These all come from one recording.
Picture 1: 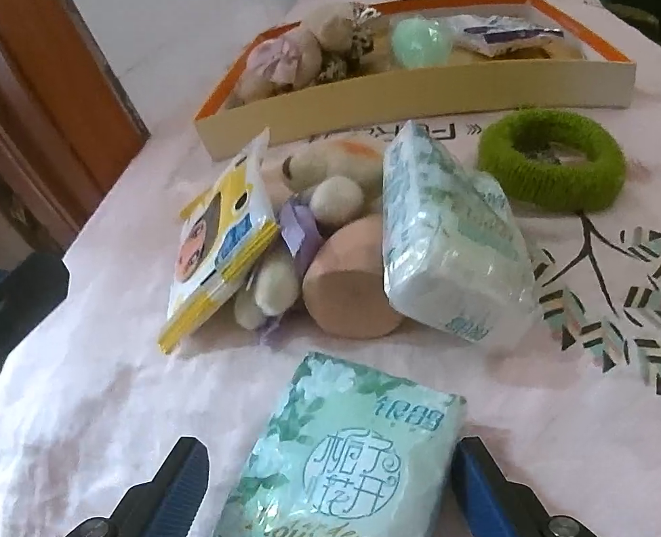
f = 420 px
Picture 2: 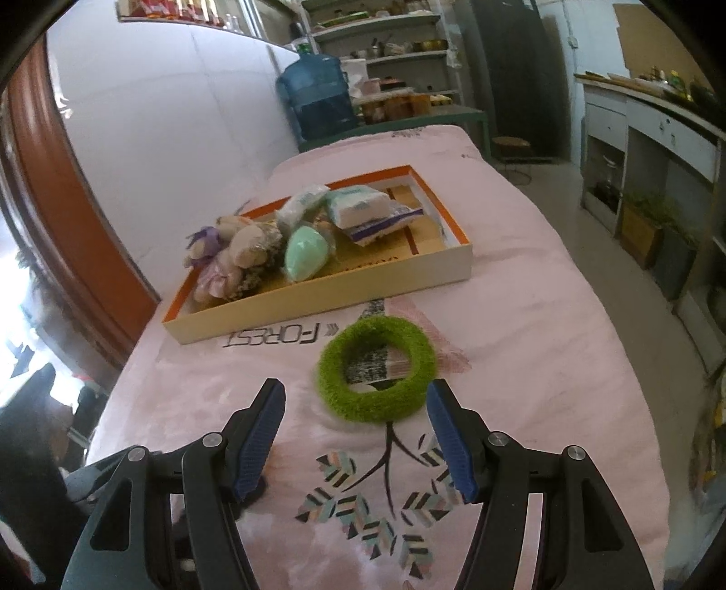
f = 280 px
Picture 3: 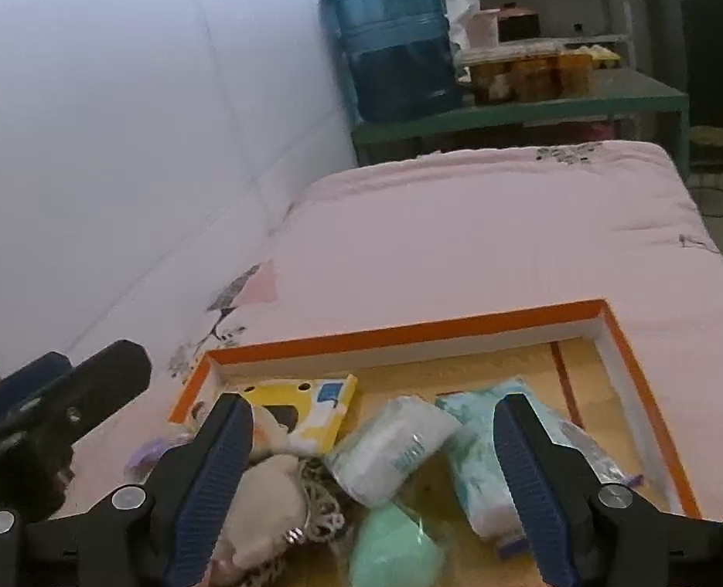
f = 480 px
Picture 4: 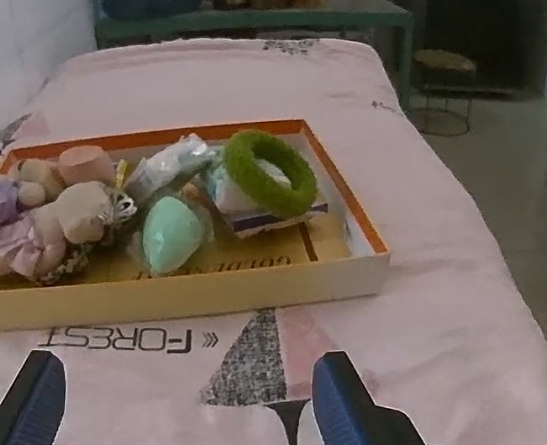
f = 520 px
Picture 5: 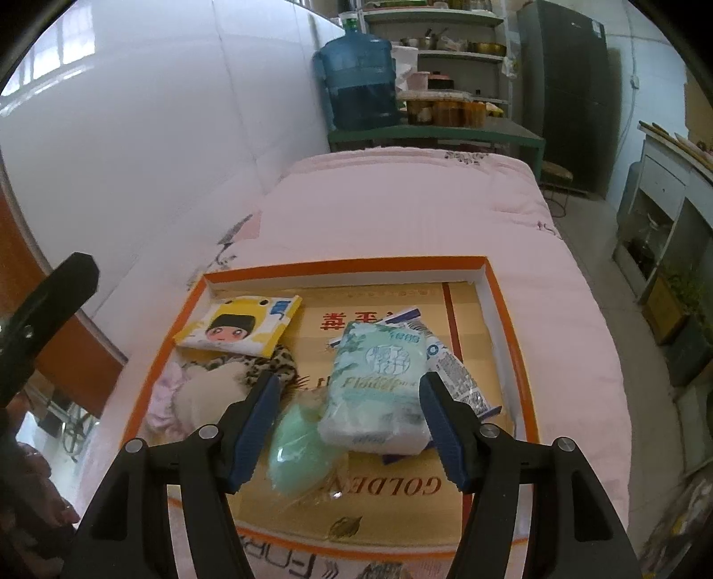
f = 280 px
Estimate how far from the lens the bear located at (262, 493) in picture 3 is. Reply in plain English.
Looks like 20.1 cm.

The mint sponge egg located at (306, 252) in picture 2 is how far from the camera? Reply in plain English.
Approximately 24.5 cm.

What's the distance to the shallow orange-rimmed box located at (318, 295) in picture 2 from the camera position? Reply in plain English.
It's about 22.2 cm away.

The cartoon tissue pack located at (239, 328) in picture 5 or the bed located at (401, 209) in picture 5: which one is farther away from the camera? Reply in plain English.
I think the bed.

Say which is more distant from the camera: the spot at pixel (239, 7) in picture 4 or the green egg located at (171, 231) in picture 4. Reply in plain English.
The spot at pixel (239, 7) in picture 4 sits farther back.

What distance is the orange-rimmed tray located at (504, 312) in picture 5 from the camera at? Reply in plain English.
18.9 cm, roughly.

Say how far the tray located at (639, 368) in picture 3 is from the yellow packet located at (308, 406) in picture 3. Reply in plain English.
~20.4 cm

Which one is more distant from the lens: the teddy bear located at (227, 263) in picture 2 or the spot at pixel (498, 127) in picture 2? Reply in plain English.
The spot at pixel (498, 127) in picture 2 lies farther out.

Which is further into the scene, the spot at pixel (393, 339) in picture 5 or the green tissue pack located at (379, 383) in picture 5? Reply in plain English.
The spot at pixel (393, 339) in picture 5 lies farther out.

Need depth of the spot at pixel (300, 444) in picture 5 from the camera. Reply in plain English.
Around 13.3 cm.

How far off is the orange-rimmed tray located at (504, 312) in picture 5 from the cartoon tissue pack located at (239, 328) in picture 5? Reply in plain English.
22.1 cm

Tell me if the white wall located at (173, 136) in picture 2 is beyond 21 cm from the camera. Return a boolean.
True

